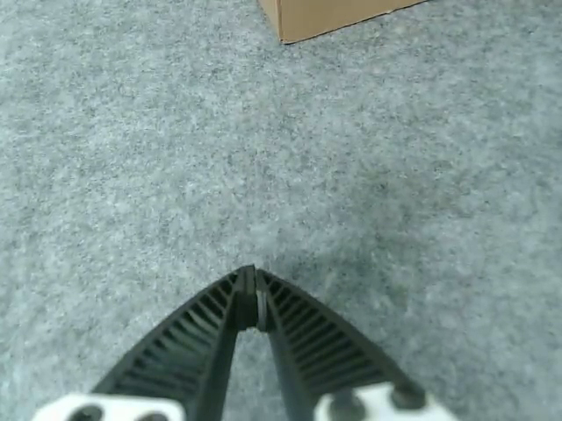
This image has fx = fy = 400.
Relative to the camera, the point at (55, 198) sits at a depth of eight inches.
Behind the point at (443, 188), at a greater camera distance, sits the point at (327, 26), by two inches.
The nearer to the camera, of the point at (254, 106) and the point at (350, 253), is the point at (350, 253).
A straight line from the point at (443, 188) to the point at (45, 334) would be seven inches long.
